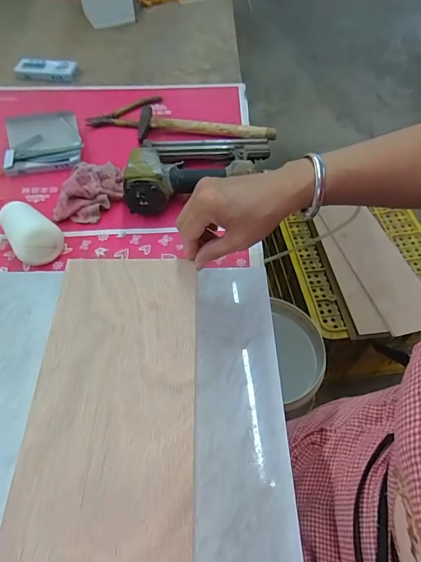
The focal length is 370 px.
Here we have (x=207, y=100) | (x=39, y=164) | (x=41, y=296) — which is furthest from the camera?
(x=207, y=100)

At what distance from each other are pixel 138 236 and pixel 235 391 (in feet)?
0.913

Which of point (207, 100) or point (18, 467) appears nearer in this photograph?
point (18, 467)

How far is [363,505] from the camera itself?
0.329 meters

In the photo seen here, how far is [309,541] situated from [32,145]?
2.427ft

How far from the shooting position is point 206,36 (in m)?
0.926

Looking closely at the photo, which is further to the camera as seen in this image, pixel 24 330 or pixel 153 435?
pixel 24 330

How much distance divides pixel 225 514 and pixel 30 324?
311 millimetres

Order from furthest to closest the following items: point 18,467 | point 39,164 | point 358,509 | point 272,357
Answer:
point 39,164, point 272,357, point 358,509, point 18,467

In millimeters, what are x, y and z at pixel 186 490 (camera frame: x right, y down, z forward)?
(-19, 162, 273)

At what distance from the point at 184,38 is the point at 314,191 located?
779mm

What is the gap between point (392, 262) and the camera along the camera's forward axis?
96.7 centimetres

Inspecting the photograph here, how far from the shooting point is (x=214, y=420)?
37.8 cm

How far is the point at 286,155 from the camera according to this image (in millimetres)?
2031

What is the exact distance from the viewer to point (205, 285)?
47.9 cm

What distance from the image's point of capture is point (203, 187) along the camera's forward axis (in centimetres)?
35.8

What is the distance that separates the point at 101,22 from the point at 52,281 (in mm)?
825

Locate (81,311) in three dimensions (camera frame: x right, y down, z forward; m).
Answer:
(-0.129, 0.031, 0.368)

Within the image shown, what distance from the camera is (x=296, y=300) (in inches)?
41.01

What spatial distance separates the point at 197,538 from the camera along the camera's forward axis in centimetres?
31.4

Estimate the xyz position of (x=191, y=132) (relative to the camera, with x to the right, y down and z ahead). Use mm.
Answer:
(-34, -264, 689)

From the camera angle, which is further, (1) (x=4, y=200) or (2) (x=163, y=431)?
(1) (x=4, y=200)
